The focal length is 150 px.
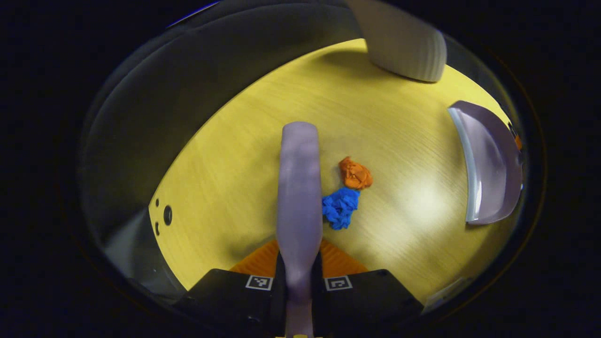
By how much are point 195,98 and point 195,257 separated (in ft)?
1.089

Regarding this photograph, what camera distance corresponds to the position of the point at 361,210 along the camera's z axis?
0.140 metres

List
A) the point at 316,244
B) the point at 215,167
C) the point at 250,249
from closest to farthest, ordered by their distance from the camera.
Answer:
the point at 316,244
the point at 250,249
the point at 215,167

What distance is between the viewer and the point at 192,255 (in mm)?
168

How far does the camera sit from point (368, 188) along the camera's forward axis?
146 millimetres

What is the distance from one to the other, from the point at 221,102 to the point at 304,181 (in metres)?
0.299

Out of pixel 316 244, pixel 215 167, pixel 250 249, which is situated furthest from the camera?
pixel 215 167

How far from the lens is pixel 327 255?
0.105 metres

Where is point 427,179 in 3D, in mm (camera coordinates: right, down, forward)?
(147, 10, 127)

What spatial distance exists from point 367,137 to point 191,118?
333mm

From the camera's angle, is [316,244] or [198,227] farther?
[198,227]

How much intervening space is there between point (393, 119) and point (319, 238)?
0.630ft

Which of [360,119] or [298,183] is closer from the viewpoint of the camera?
[298,183]

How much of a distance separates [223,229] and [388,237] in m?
0.200

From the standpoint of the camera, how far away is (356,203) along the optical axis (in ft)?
0.422

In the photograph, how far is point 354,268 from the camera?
82 millimetres

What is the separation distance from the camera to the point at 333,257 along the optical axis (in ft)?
0.331

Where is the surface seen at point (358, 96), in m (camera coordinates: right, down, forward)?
(0.093, -0.135, 0.198)

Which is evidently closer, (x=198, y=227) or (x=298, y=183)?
(x=298, y=183)

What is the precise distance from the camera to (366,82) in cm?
20.6

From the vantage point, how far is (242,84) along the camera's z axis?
0.269m

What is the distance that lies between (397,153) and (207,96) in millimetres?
352

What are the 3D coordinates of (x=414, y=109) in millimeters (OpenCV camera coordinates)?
(178, -110, 163)
